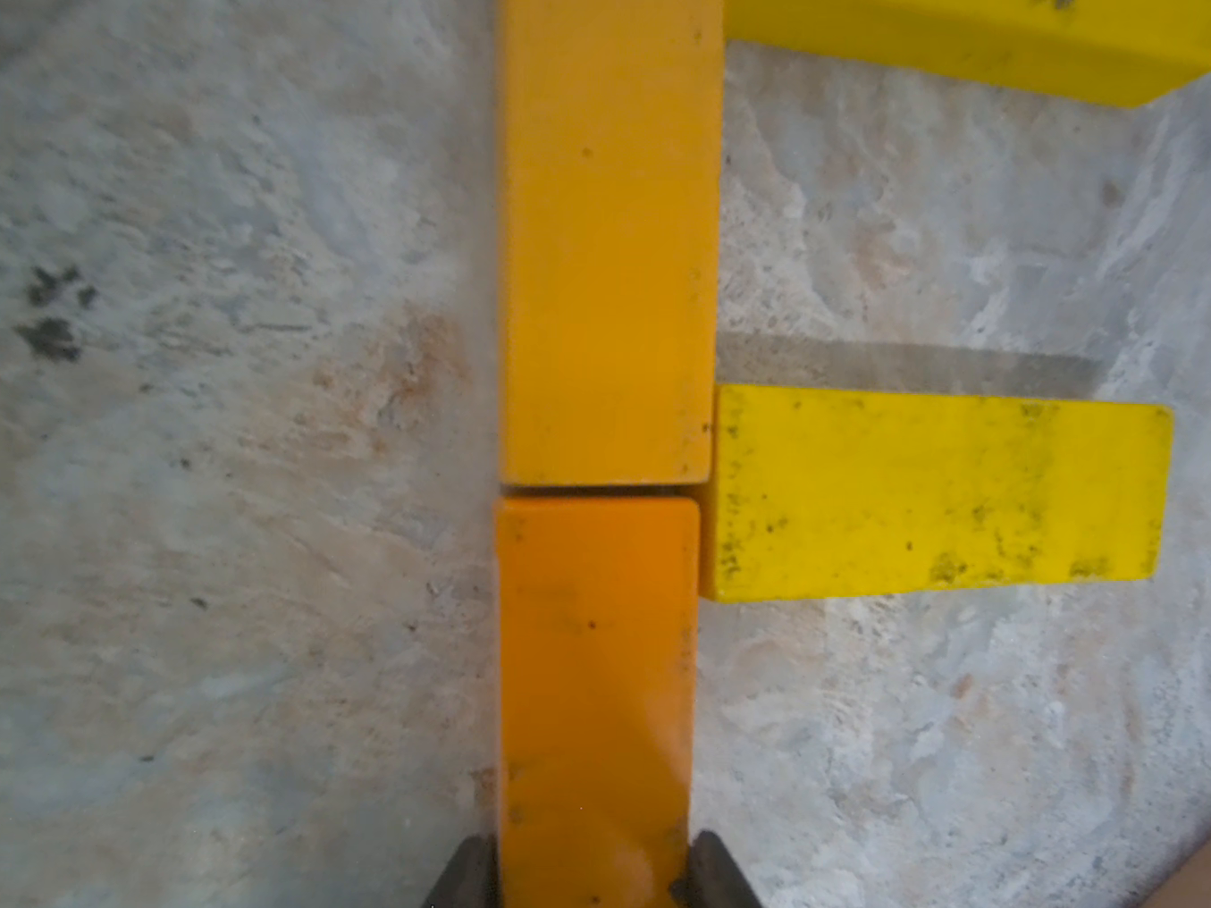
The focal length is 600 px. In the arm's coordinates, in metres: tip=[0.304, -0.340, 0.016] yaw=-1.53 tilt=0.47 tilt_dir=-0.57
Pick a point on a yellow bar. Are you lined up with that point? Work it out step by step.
Yellow bar: at (937, 495)
Spot straight below the gripper: (591, 851)
Error right in the image ~ 0.053 m
Error up in the image ~ 0.052 m
Image right, in the arm's axes = (cos(yaw), sin(yaw)) = (cos(-1.53), sin(-1.53)) = (0.041, -0.999)
Image up, in the arm's axes = (-sin(yaw), cos(yaw)) = (0.999, 0.041)
Move = error right * image right + error up * image up = 0.053 * (0.041, -0.999) + 0.052 * (0.999, 0.041) = (0.054, -0.051) m
Goal = tip + move = (0.304, -0.340) + (0.054, -0.051) = (0.358, -0.391) m
Length of the move = sqrt(0.054**2 + (-0.051)**2) = 0.074 m
Lined up (within 0.02 m)? 0.074 >= 0.02, so no
